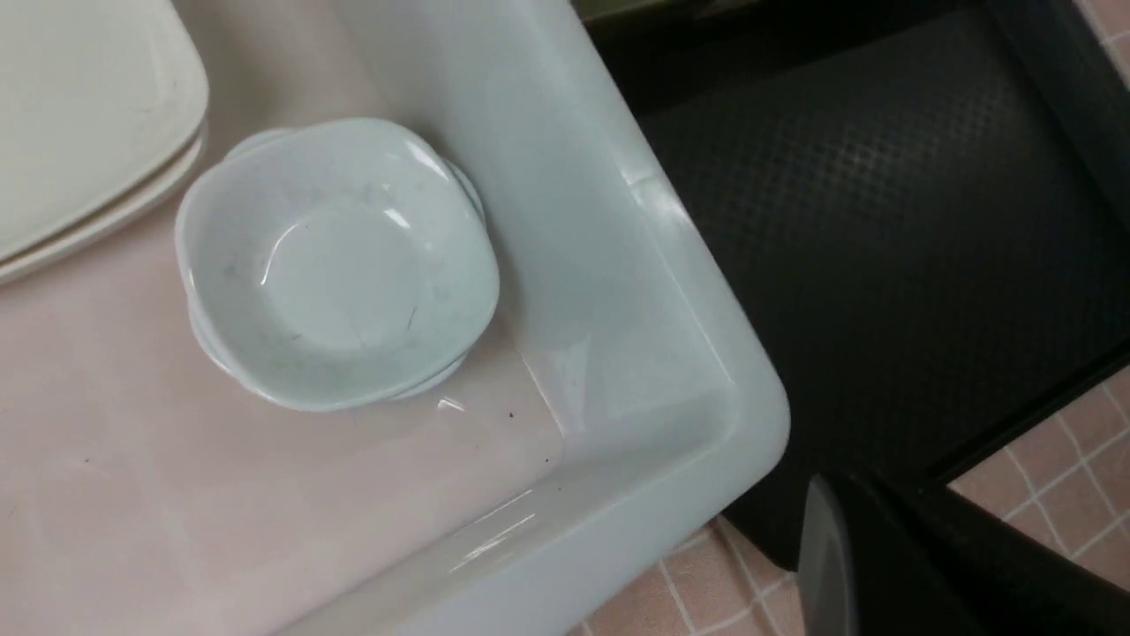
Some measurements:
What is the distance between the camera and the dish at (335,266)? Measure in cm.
Depth: 37.4cm.

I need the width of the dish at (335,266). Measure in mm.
Looks like 129mm.

